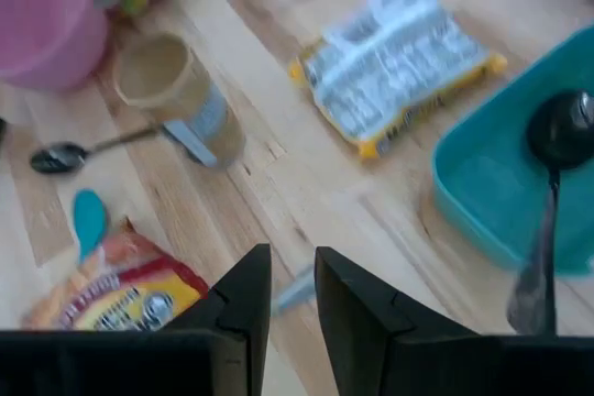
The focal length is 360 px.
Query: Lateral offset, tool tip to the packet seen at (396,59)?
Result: From here, 8.9 centimeters right.
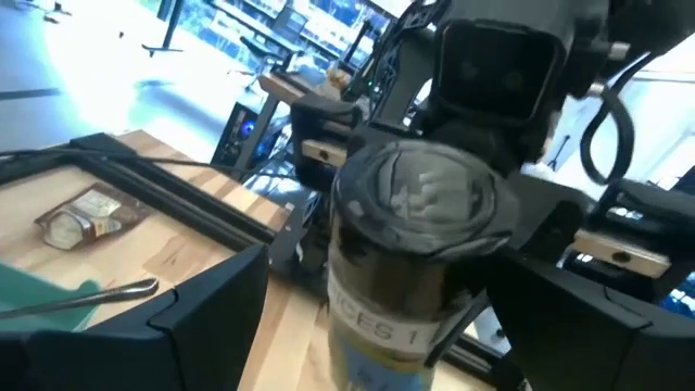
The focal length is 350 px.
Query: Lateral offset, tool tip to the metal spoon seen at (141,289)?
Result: From here, 18.0 centimeters left.
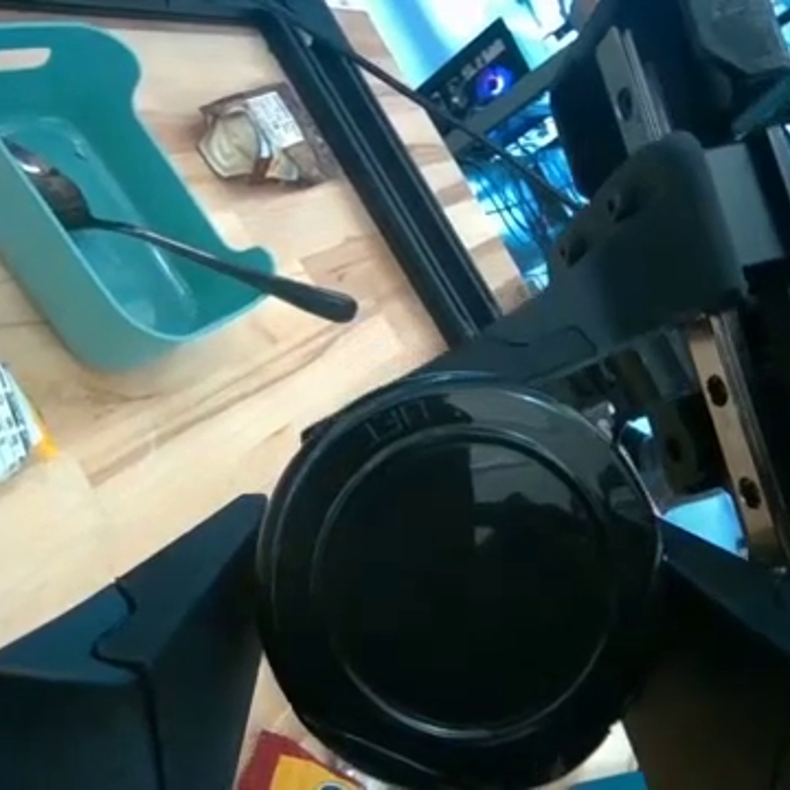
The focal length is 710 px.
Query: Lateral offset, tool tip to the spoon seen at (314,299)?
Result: From here, 3.6 centimeters left.
